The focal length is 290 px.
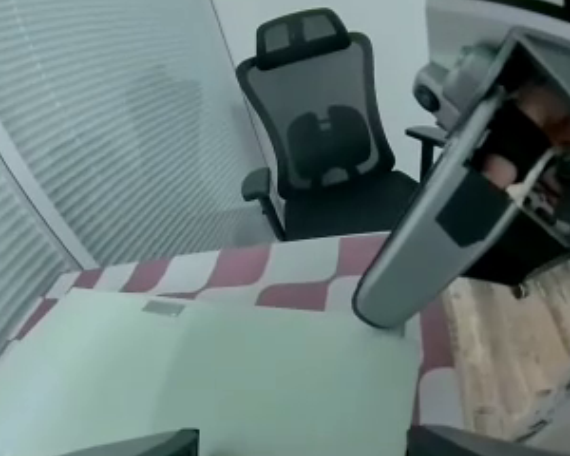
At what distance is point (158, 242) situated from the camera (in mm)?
777

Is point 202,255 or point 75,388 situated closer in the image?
point 75,388

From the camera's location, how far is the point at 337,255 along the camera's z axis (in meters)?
0.27

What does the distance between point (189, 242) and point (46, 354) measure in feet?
2.46

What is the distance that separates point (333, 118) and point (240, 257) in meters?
0.97

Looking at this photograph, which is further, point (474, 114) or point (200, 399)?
point (200, 399)

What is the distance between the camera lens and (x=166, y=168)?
0.84 metres

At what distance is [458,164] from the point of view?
8.9 cm

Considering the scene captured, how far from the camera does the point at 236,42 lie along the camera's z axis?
4.186ft

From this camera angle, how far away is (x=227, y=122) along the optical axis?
1.22 meters

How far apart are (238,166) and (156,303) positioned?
1.14m

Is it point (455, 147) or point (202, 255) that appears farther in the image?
point (202, 255)

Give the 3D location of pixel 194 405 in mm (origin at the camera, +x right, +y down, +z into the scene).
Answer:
(-45, 82, 117)

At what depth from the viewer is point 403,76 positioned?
4.238ft

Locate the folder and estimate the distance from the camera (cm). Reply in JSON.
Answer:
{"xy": [249, 384], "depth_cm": 11.9}

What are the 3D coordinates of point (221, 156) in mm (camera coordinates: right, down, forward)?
(-250, -286, 1151)

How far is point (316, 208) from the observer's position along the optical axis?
1.11m

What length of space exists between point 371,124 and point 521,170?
1.15m
